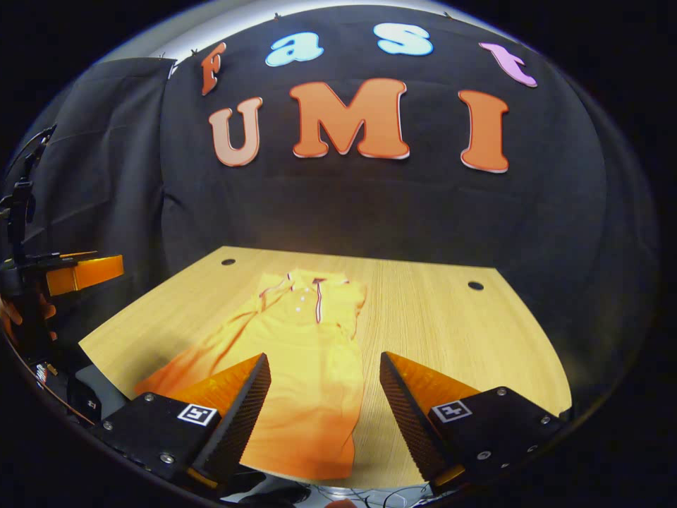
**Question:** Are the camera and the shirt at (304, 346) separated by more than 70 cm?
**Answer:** no

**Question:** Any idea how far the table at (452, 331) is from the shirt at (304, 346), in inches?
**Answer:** The 3D distance between the table at (452, 331) and the shirt at (304, 346) comes to 11.4 in.

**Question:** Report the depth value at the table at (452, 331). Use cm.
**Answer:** Along the camera's viewing axis, the table at (452, 331) is 38.7 cm out.

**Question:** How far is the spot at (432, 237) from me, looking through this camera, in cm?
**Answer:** The estimated depth of the spot at (432, 237) from the camera is 69.1 cm.

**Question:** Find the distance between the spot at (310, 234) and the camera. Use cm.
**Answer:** In camera coordinates, the spot at (310, 234) has a depth of 78.8 cm.

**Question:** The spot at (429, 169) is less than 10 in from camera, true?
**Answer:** no

